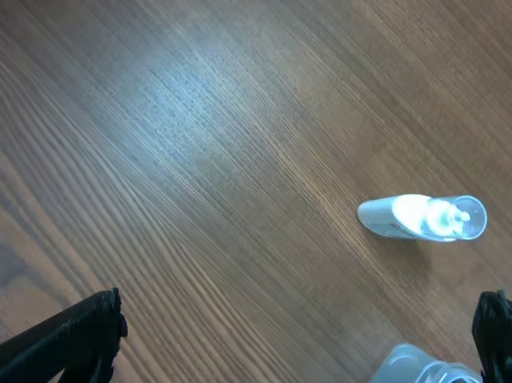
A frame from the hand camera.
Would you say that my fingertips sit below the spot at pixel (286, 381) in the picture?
no
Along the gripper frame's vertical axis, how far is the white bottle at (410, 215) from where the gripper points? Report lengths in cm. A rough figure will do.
down 8cm
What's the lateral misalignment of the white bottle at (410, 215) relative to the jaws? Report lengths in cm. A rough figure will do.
right 9cm
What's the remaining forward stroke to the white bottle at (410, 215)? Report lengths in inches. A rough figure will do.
7in
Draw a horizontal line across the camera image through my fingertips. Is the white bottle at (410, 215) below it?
no
